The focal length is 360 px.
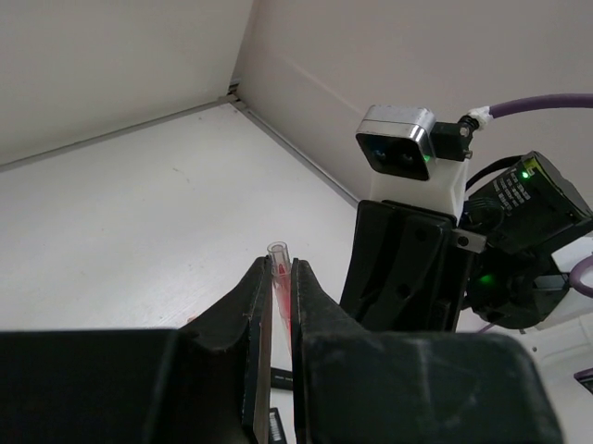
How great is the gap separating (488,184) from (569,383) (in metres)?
0.713

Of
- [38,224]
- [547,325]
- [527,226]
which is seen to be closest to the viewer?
[527,226]

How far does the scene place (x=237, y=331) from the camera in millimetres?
74

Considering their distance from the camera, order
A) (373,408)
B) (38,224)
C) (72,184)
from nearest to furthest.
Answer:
(373,408) < (38,224) < (72,184)

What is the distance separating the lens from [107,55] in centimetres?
56.7

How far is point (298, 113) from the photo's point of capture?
870mm

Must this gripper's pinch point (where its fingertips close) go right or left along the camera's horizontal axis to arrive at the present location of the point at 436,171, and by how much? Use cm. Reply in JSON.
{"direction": "right", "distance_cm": 8.6}

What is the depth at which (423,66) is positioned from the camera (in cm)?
66.5

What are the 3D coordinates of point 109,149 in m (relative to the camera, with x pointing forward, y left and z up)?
(0.642, 0.338, 0.139)

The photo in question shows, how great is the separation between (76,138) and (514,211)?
26.68 inches

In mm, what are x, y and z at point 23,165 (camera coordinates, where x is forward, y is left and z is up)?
(556, 427, 96)

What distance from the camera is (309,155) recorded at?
0.905 m

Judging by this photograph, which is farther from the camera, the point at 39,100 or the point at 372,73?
the point at 372,73

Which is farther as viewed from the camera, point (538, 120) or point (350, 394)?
point (538, 120)

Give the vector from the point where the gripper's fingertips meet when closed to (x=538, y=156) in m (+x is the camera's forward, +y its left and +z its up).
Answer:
(0.092, -0.167, 0.064)

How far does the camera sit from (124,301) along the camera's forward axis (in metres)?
0.489

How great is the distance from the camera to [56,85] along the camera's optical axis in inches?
21.11

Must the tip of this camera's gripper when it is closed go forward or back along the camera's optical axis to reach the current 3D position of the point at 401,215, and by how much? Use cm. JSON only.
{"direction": "forward", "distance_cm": 6.7}

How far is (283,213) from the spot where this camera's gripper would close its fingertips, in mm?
564

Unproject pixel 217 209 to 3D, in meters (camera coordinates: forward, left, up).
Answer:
(0.653, 0.147, 0.032)

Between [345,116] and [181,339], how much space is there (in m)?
0.815

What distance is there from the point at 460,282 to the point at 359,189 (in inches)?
26.27

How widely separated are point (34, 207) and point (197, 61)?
1.368 feet

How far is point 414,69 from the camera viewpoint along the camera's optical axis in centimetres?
67.7

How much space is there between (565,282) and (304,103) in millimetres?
682

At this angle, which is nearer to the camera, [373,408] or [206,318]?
[373,408]

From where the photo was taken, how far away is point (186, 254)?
1.873 feet
